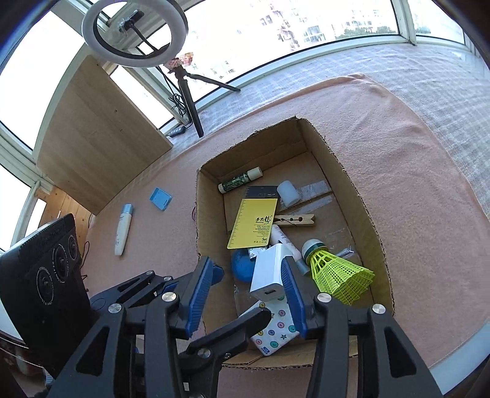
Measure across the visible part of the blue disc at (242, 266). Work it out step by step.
True size ≈ 4.0 cm
Edges: (240, 281), (245, 248)
Apparent size = √((245 - 240)² + (281 - 248)²) = 33 px
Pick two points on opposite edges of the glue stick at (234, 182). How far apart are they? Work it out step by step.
True size ≈ 7.2 cm
Edges: (218, 190), (261, 170)
Apparent size = √((261 - 218)² + (190 - 170)²) = 47 px
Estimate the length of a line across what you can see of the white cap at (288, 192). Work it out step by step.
True size ≈ 3.2 cm
Edges: (282, 181), (294, 203)
Apparent size = √((294 - 282)² + (203 - 181)²) = 25 px
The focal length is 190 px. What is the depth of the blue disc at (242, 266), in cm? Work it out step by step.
Depth = focal length · true size / apparent size = 190 · 4.0 / 33 = 23.0 cm
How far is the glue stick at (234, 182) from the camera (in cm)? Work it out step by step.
Depth = focal length · true size / apparent size = 190 · 7.2 / 47 = 29.1 cm
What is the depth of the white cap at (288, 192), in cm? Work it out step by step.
Depth = focal length · true size / apparent size = 190 · 3.2 / 25 = 24.3 cm
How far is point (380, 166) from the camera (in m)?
0.20
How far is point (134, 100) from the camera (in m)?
0.45
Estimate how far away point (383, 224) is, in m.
0.17
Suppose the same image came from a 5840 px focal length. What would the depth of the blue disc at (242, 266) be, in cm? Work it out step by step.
Depth = focal length · true size / apparent size = 5840 · 4.0 / 33 = 707.9 cm
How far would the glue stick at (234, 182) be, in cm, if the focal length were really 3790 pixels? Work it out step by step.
Depth = focal length · true size / apparent size = 3790 · 7.2 / 47 = 580.6 cm
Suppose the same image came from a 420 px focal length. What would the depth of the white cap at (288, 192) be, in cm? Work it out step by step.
Depth = focal length · true size / apparent size = 420 · 3.2 / 25 = 53.8 cm
